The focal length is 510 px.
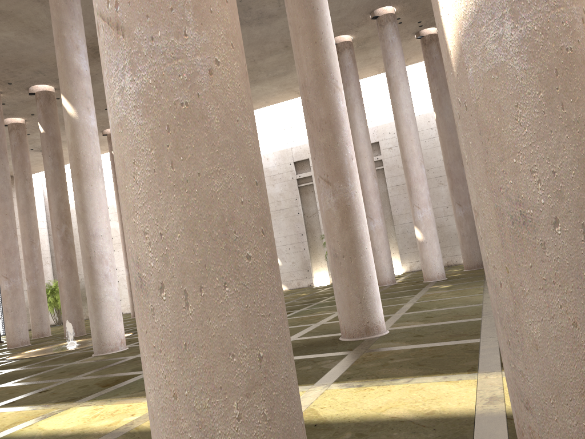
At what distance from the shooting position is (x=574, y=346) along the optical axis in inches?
98.8

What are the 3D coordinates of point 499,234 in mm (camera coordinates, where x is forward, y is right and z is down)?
(2754, 1123, 82)

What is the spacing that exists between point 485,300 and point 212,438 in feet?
32.3

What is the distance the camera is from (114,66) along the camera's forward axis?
2577 mm

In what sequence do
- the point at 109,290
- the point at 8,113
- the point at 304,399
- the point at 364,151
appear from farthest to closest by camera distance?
the point at 8,113 > the point at 364,151 > the point at 109,290 > the point at 304,399

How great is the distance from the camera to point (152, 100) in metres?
2.47

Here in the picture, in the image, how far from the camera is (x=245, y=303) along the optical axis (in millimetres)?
2444

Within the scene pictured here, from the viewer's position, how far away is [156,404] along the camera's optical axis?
2.45 m

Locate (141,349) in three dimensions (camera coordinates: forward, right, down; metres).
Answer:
(2.55, -0.76, 0.65)

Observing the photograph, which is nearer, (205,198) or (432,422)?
(205,198)

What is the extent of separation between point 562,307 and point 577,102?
1.04 meters

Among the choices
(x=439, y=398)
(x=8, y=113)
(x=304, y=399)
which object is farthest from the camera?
(x=8, y=113)

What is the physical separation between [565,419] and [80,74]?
13.8 metres

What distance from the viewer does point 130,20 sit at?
99.3 inches

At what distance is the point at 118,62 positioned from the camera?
2554 mm

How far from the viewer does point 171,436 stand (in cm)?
239

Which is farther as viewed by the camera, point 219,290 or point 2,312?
point 2,312

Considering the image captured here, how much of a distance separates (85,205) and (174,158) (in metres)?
11.5

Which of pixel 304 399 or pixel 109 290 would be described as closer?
pixel 304 399

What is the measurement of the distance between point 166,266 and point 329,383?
4.05 m

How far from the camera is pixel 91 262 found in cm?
1283

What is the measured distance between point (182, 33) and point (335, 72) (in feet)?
22.9

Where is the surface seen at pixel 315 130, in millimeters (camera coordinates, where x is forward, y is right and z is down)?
(9041, 413, -1585)
